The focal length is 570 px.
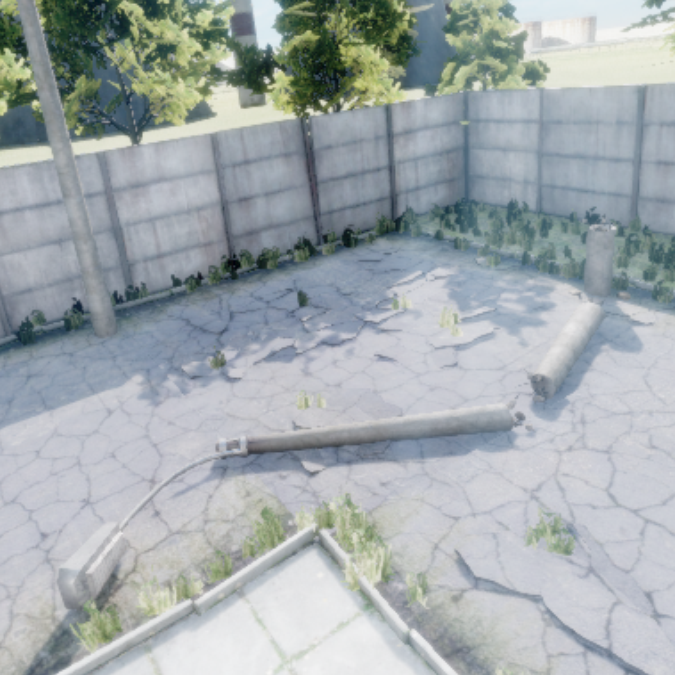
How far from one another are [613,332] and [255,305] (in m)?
7.27

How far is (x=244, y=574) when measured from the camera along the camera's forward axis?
20.4ft

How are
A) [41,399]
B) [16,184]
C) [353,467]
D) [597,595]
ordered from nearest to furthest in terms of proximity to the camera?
1. [597,595]
2. [353,467]
3. [41,399]
4. [16,184]

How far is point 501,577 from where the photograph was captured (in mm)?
6095

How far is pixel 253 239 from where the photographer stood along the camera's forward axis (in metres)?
15.6

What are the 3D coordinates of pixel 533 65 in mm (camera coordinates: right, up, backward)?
(6671, 9403, -19141)

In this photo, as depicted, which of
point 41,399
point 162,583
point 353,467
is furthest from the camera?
point 41,399

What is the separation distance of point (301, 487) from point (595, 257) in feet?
25.4

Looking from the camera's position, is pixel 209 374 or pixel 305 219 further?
pixel 305 219

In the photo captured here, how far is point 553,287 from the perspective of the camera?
1265 centimetres

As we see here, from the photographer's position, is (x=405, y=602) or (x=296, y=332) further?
(x=296, y=332)

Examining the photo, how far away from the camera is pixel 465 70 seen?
61.5 ft

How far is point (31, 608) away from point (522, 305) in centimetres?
970

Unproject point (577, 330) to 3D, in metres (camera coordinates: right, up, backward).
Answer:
(3.99, 0.18, -9.95)

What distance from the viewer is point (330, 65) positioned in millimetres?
17614

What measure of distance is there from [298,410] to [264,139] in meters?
8.93

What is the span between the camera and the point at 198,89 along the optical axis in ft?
65.0

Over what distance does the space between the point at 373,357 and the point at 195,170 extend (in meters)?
7.15

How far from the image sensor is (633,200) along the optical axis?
606 inches

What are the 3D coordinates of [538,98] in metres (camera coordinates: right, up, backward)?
(5.86, 7.06, -16.50)

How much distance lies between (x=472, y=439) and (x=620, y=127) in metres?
11.0

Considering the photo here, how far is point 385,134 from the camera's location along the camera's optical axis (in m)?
17.1

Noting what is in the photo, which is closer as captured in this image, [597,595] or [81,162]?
[597,595]
